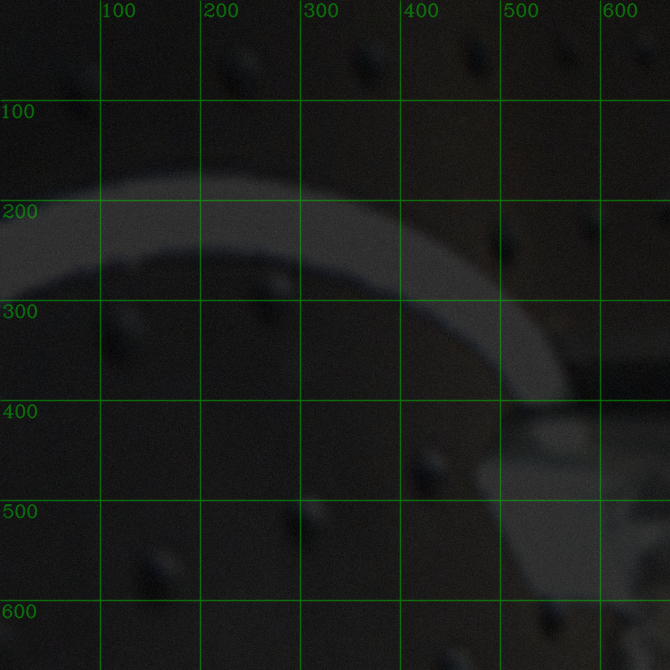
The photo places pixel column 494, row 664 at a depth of 18 cm.
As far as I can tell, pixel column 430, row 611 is 18 cm from the camera.
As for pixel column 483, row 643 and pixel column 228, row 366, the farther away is pixel column 483, row 643.
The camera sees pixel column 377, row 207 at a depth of 17 cm.
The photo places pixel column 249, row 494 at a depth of 16 cm.
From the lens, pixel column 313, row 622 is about 16 cm away.
